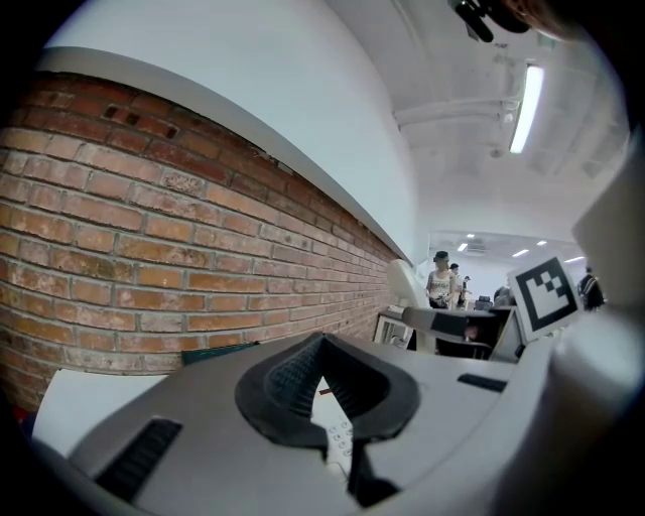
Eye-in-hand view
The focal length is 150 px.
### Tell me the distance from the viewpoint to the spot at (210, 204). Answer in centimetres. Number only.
33.8

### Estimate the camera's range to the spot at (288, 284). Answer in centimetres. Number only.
57.5

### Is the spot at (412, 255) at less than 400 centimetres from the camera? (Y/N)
Y

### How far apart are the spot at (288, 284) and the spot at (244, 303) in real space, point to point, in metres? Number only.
0.184

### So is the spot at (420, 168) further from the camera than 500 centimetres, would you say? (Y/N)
N

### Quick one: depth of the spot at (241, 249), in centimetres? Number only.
42.3

